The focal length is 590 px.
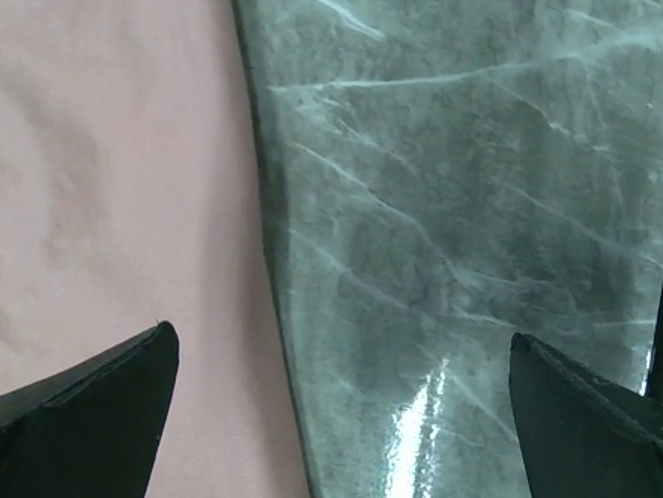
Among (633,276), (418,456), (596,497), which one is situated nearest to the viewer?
(596,497)

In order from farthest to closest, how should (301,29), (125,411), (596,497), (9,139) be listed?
(9,139), (301,29), (125,411), (596,497)

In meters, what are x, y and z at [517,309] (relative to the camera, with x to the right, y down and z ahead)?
(0.063, 0.020, 0.194)

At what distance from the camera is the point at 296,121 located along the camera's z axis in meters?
0.227

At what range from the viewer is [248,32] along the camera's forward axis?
236 mm

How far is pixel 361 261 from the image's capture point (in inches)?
8.49

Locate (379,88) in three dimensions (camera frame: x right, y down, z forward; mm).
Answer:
(18, -58, 215)

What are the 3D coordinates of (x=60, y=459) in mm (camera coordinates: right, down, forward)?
(-44, 34, 95)

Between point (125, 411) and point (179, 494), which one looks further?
point (179, 494)

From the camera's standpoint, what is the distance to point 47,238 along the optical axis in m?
0.244

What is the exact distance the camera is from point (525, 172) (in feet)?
0.639

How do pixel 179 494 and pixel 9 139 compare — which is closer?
pixel 179 494

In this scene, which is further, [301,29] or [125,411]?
[301,29]

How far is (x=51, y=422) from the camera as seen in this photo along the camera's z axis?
0.305 ft

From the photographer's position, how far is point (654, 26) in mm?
181

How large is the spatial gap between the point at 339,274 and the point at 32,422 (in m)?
0.140

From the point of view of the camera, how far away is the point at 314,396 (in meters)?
0.221

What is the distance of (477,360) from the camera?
7.82 inches

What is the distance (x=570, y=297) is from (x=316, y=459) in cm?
11.0

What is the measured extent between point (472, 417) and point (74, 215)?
0.567 feet

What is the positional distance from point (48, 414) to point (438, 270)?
0.459 ft

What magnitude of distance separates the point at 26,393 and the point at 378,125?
0.491ft

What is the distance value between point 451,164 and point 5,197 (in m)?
0.183
